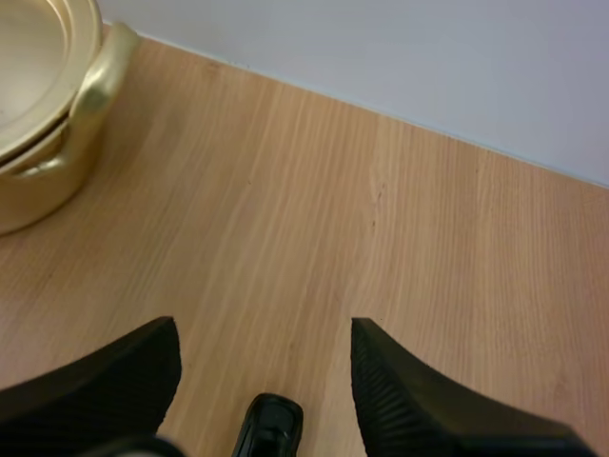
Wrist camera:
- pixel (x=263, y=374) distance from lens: 0.194 m
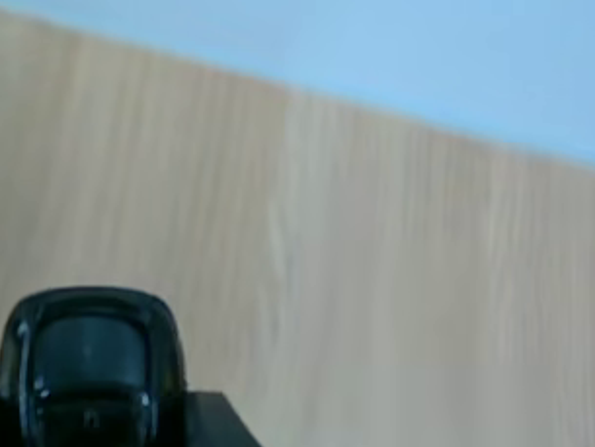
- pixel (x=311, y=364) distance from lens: 0.259 m
